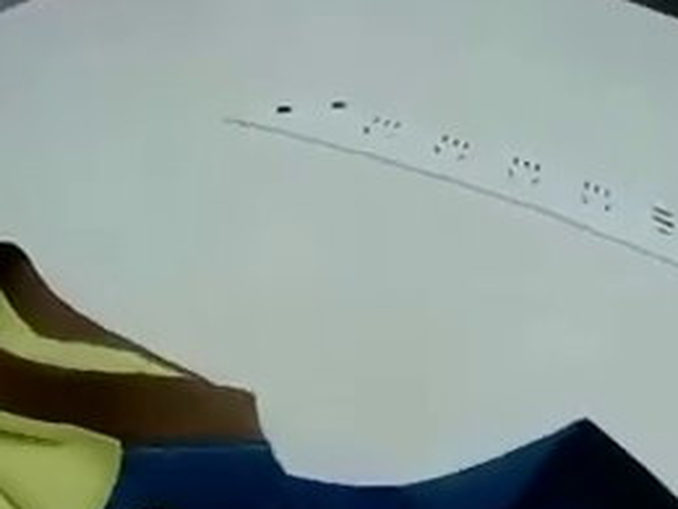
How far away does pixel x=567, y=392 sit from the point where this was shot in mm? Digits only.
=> 186
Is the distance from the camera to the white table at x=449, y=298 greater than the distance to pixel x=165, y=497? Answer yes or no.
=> Yes.
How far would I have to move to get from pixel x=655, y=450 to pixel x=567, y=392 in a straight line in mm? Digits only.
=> 42
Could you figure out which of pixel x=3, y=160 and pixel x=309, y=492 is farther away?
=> pixel x=3, y=160
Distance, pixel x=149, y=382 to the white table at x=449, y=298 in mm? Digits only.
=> 120
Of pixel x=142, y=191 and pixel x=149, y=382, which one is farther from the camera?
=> pixel x=142, y=191
